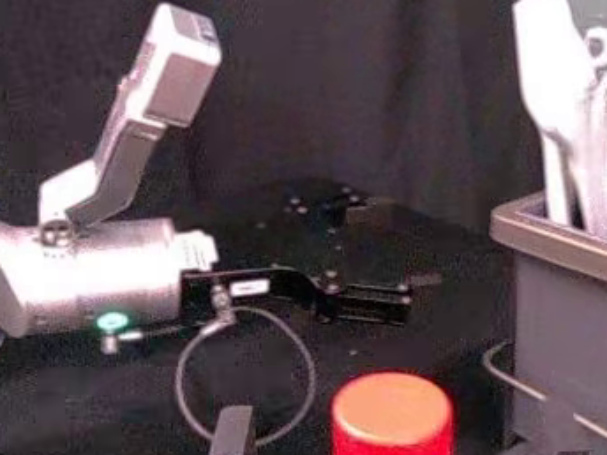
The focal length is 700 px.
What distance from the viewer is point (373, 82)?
887 millimetres

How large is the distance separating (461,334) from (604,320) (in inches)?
9.69

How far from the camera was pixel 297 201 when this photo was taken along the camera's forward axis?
447mm

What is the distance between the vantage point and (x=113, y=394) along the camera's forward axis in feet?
1.61

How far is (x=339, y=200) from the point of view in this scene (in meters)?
0.46

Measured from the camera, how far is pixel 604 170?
0.29m

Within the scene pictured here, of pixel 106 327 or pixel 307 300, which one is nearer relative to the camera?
pixel 106 327

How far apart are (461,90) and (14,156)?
558 mm

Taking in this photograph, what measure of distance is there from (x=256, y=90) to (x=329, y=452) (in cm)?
52.0

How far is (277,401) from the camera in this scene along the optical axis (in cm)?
47.2

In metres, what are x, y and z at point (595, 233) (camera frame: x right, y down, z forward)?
(0.130, 0.003, 0.302)

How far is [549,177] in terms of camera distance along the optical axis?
0.33 m

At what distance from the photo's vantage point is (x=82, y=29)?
0.72 metres

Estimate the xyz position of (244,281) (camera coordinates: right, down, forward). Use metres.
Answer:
(-0.033, 0.030, 0.399)

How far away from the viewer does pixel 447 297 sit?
59.1 cm

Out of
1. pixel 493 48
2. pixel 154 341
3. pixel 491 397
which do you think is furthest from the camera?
pixel 493 48

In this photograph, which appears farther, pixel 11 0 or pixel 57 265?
pixel 11 0

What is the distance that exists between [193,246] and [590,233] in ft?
0.69

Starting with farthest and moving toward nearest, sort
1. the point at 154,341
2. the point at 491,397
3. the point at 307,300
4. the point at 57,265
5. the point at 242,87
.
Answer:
the point at 242,87 → the point at 154,341 → the point at 491,397 → the point at 307,300 → the point at 57,265

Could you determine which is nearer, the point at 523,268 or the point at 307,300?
the point at 523,268

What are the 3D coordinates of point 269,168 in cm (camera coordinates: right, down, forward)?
(-4.3, -7.6, 88.4)

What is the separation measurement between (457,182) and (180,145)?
0.39 m

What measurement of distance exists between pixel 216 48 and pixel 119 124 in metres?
0.06
